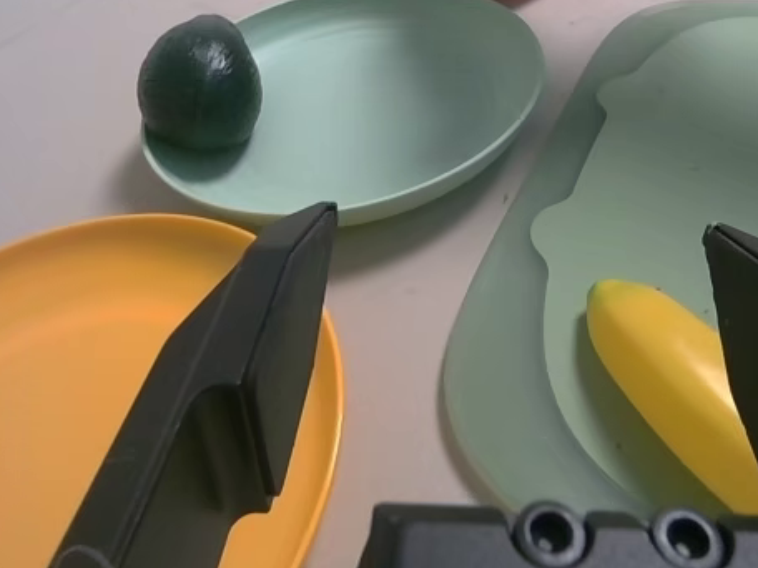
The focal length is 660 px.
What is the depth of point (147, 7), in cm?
46.6
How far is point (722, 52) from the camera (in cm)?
35.3
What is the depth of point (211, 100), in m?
0.300
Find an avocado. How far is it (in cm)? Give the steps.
Location: (198, 75)
Edge pixels: (200, 17), (200, 148)
Apparent size = 148 − 17 = 131 px
Real size ≈ 6.5 cm
Distance from the camera = focal length × real size ÷ apparent size = 660 × 6.5 ÷ 131 = 32.7 cm
